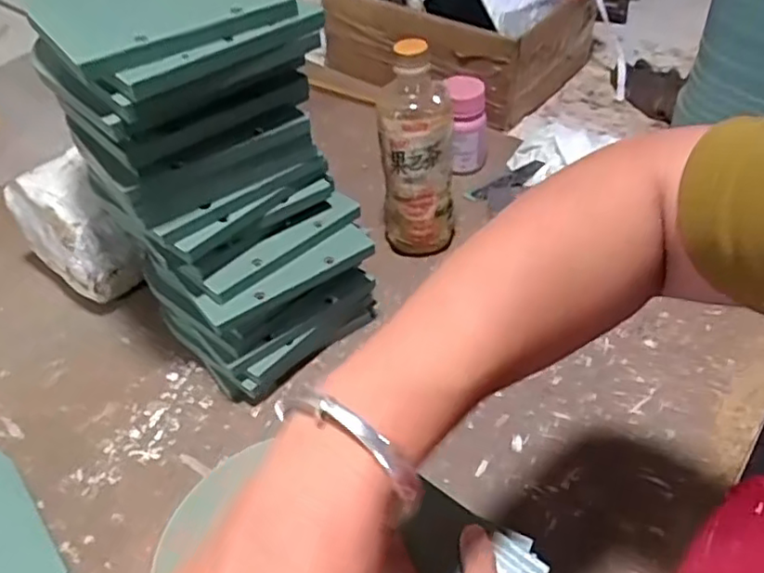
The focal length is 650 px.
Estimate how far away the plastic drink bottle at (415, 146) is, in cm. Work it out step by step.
Edge pixels: (414, 37), (417, 255)
Real span ≈ 20.9 cm
Apparent span = √((417 - 414)² + (255 - 37)²) = 218 px
Depth = focal length × real span / apparent span = 650 × 20.9 / 218 = 62.3 cm
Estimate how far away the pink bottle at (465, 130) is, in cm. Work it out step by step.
Edge pixels: (463, 74), (471, 174)
Real span ≈ 11.7 cm
Apparent span = √((471 - 463)² + (174 - 74)²) = 100 px
Depth = focal length × real span / apparent span = 650 × 11.7 / 100 = 76.0 cm
